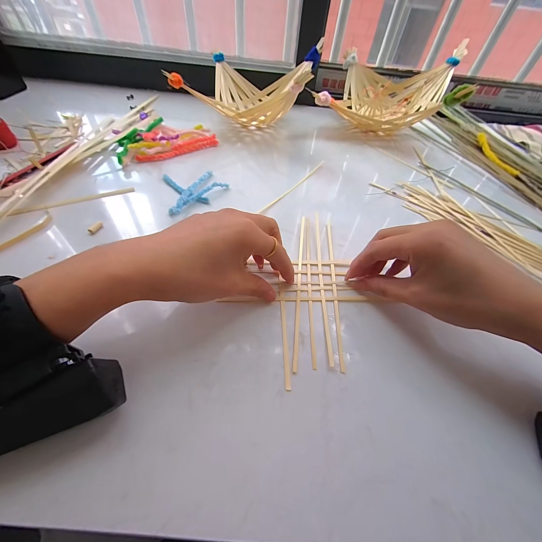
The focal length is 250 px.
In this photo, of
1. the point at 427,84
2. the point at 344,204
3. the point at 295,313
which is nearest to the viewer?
the point at 295,313

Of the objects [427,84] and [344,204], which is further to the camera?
[427,84]

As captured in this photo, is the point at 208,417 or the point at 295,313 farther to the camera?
the point at 295,313

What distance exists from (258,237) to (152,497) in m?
0.163

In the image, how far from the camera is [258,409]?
0.167 meters

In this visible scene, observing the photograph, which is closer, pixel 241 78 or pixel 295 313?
pixel 295 313

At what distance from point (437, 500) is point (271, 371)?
118 millimetres

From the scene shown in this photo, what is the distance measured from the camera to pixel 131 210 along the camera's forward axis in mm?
348

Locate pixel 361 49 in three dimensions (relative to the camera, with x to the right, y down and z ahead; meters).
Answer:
(0.207, -0.508, 0.564)

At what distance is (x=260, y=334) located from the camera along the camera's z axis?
202 mm

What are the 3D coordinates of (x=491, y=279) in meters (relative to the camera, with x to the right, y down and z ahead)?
(0.134, 0.005, 0.152)

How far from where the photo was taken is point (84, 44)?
48.9 centimetres

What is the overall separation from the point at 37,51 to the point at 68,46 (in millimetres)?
57

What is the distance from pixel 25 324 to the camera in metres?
0.123

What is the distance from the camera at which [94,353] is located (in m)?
0.164

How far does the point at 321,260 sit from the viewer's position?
253 mm

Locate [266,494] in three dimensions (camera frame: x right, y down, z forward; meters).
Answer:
(-0.003, 0.126, 0.141)

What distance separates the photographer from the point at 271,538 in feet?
0.429

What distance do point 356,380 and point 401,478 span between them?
5.7 centimetres

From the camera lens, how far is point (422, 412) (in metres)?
0.176

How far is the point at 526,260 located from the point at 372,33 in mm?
585

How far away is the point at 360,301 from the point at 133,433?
0.196 metres

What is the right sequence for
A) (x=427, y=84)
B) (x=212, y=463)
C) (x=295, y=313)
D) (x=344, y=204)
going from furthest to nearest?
1. (x=427, y=84)
2. (x=344, y=204)
3. (x=295, y=313)
4. (x=212, y=463)
